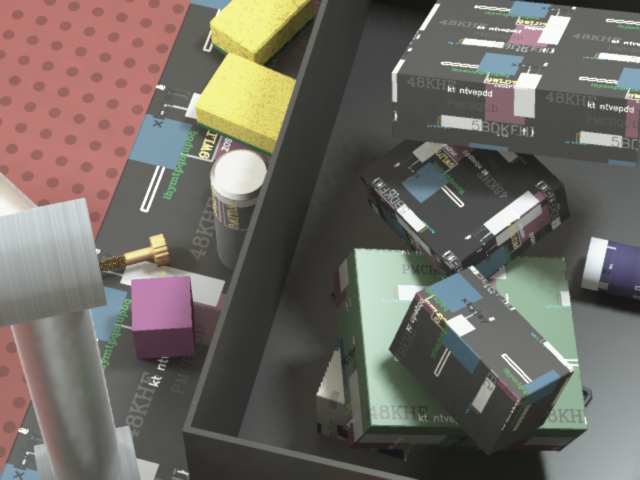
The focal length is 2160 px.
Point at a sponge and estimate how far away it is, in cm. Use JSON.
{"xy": [245, 103], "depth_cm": 203.1}
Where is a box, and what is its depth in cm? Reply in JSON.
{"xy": [480, 359], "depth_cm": 167.1}
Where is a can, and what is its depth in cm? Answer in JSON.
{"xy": [235, 199], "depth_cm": 186.3}
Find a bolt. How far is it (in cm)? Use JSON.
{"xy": [140, 255], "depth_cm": 196.4}
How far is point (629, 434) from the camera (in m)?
1.88
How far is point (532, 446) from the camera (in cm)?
182.3
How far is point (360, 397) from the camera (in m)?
1.76
